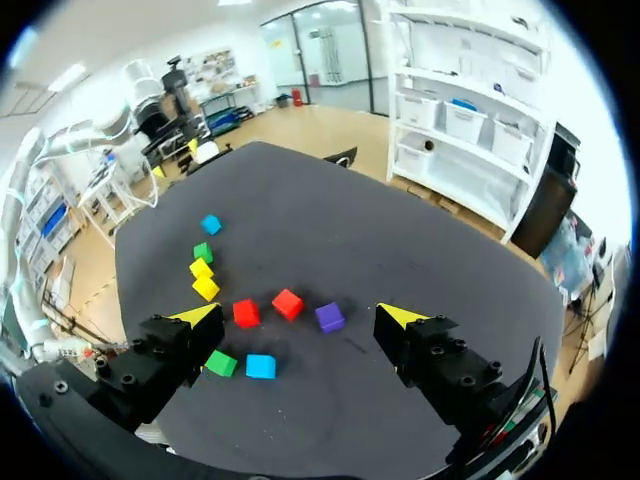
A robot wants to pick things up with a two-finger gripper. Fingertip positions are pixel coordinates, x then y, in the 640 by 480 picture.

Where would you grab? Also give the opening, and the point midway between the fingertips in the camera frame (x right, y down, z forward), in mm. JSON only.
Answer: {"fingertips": [[232, 316], [266, 318]], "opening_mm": 57, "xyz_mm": [-87, 129, 295]}

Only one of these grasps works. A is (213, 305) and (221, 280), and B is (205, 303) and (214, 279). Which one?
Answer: B

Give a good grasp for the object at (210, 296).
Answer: [[195, 301], [221, 278]]

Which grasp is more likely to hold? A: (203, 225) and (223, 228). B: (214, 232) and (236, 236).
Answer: A

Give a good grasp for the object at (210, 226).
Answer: [[198, 237], [227, 218]]

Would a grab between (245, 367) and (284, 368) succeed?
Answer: Yes

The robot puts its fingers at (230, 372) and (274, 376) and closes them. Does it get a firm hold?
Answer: No

